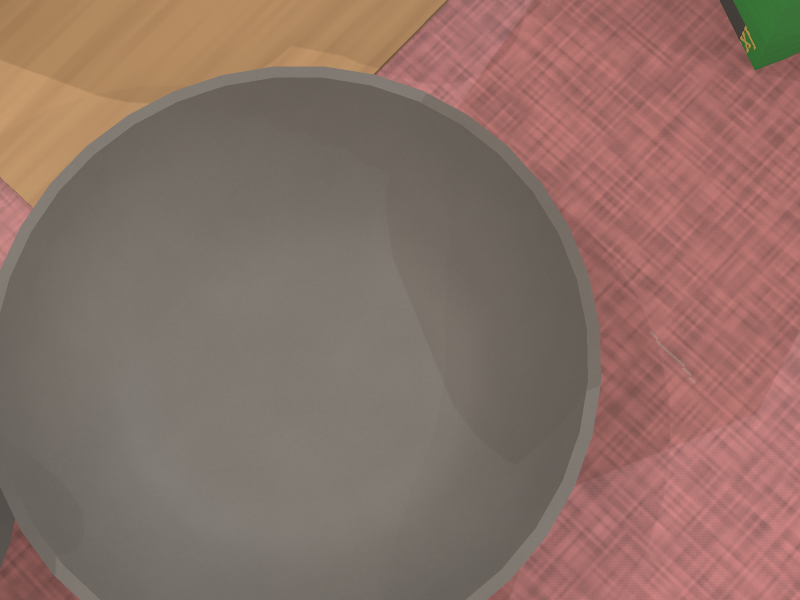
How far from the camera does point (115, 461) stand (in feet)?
1.135

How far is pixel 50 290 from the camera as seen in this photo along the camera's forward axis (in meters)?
0.345

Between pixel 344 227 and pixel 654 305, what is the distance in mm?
83

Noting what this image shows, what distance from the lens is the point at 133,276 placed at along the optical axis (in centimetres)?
35.8

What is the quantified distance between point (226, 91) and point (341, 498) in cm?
10.5

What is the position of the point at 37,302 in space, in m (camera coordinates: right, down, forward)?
(-0.089, 0.001, 0.343)

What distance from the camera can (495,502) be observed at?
1.093 ft

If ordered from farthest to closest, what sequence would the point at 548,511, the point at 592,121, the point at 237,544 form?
1. the point at 592,121
2. the point at 237,544
3. the point at 548,511

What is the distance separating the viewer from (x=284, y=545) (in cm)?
34.3

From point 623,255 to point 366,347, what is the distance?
2.83 inches

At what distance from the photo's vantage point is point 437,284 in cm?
35.9

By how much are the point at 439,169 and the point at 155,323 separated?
0.083 m

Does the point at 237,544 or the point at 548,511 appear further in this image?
the point at 237,544

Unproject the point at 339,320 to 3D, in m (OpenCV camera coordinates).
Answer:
(-0.016, 0.005, 0.359)

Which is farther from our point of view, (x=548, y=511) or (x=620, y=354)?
(x=620, y=354)

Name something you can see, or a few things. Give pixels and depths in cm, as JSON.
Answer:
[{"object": "bowl", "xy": [294, 350], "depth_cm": 35.8}]

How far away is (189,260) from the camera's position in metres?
0.363

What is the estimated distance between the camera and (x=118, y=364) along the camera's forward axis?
35.5 centimetres
